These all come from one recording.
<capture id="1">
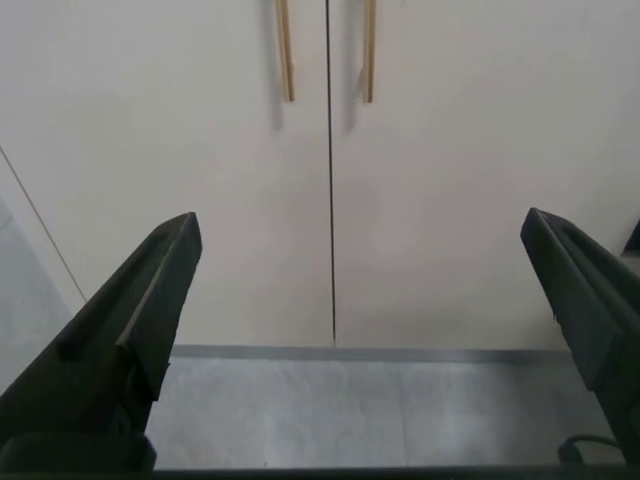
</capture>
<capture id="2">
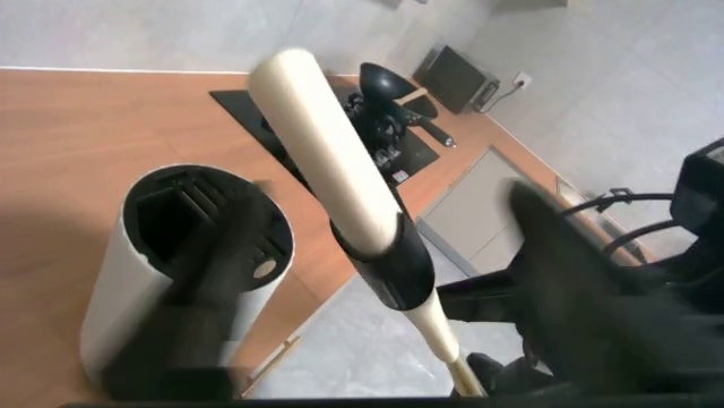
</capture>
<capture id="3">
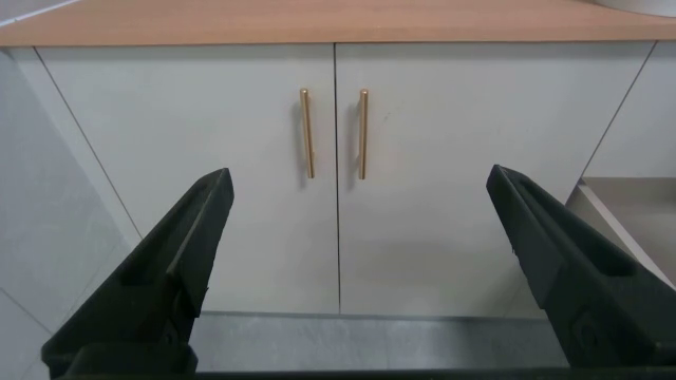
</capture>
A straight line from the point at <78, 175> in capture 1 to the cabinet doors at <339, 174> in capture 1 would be 33 cm long.
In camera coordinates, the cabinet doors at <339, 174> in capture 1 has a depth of 55 cm.
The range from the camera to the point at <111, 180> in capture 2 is 52 cm.
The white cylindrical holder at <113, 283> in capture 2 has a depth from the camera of 29 cm.
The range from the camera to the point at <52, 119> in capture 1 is 51 cm.
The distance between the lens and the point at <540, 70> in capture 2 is 187 cm.
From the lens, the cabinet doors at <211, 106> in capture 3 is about 50 cm away.
